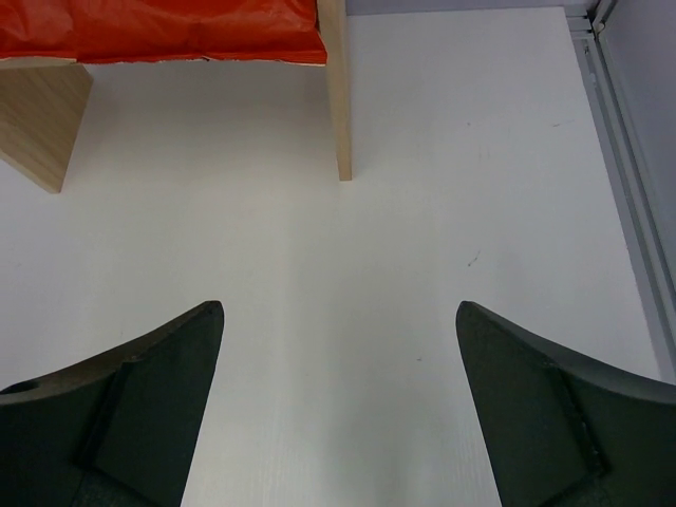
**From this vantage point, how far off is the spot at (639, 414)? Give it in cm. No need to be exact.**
about 6 cm

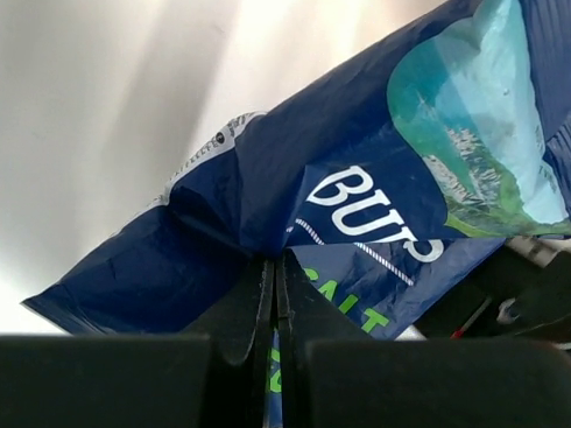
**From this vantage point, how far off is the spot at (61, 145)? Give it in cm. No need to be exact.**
about 20 cm

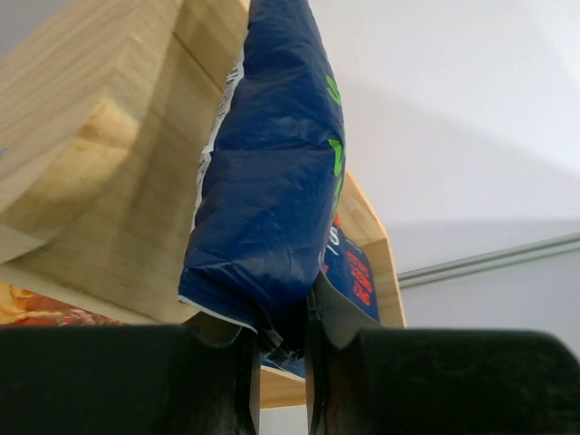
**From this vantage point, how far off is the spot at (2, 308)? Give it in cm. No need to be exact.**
about 24 cm

